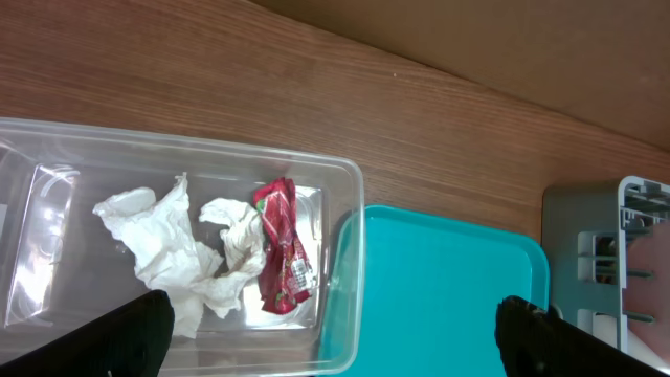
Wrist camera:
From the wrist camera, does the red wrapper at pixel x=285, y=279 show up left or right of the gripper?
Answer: left
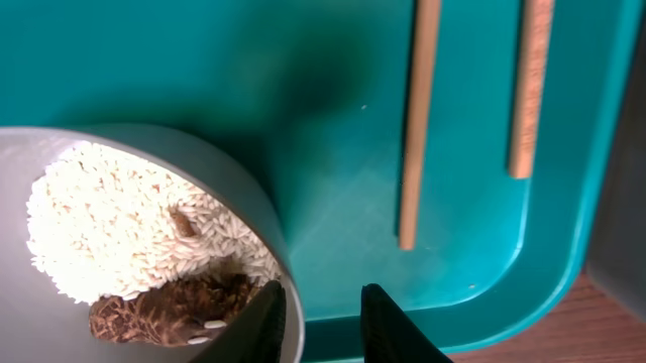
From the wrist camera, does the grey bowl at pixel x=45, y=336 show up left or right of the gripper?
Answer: left
